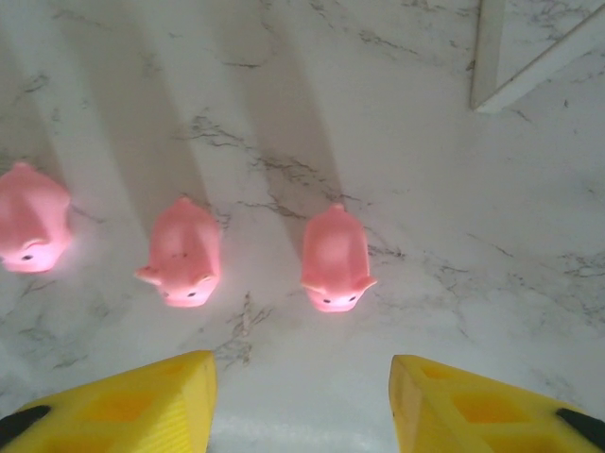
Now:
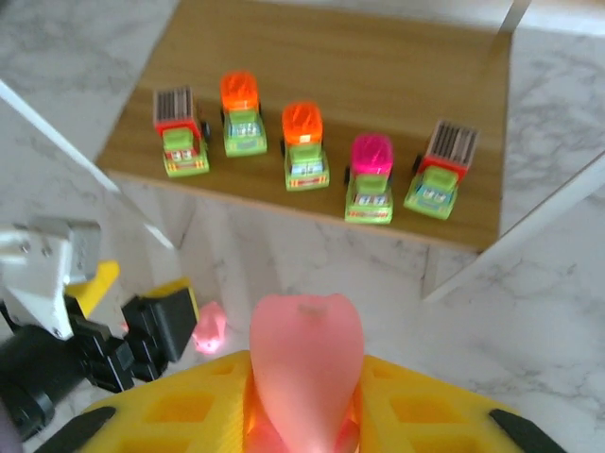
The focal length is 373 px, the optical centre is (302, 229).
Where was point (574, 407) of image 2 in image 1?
out of view
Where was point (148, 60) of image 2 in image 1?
out of view
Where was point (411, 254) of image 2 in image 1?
[446, 18]
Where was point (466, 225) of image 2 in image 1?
out of view
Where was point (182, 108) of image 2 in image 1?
out of view
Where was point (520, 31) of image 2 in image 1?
out of view
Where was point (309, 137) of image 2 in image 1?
out of view
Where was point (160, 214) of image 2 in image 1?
out of view
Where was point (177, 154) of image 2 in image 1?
out of view
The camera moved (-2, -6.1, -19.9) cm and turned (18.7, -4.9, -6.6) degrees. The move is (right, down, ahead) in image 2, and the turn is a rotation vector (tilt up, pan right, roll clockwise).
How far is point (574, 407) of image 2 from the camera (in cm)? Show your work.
Same point in image 1: out of view, so can't triangulate
Depth by eye ~ 34.4 cm
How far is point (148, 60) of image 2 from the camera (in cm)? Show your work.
Same point in image 1: out of view, so can't triangulate
Depth by eye ~ 31.2 cm
